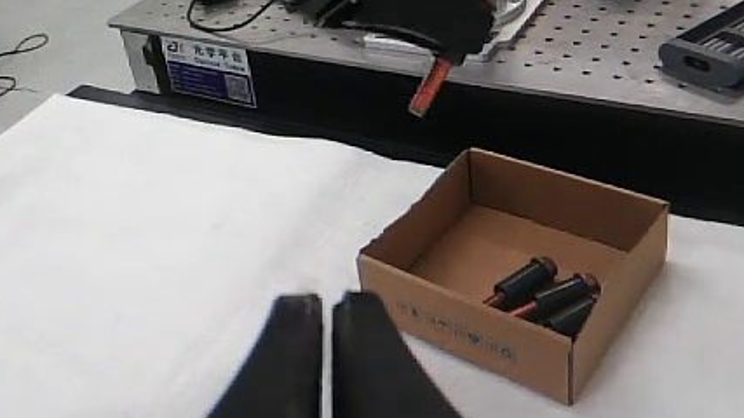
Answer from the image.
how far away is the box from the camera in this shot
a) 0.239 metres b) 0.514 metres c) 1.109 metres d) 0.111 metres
b
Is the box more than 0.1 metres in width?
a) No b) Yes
b
